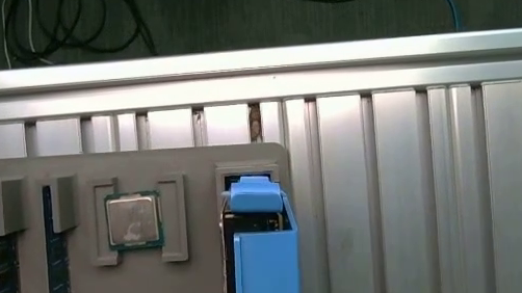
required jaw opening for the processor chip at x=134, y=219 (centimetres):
3.5
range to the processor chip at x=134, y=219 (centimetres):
27.1
